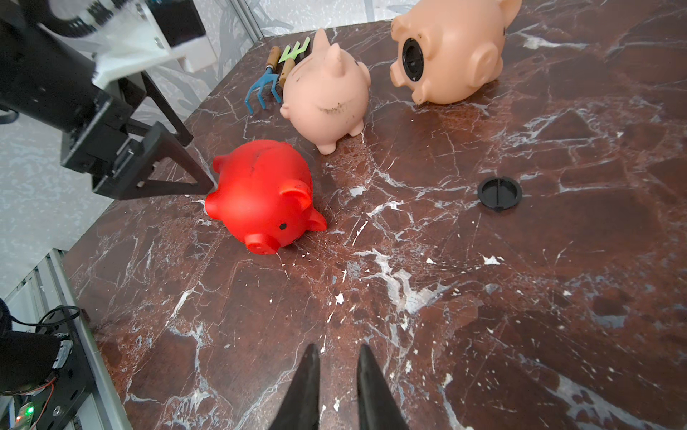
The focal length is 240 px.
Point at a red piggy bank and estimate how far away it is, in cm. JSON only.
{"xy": [261, 200], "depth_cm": 22.9}
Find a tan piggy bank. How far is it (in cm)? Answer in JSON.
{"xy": [449, 34], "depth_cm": 24.2}
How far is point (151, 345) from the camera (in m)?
0.305
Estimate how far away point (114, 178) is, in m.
0.187
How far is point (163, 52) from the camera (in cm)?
18.8
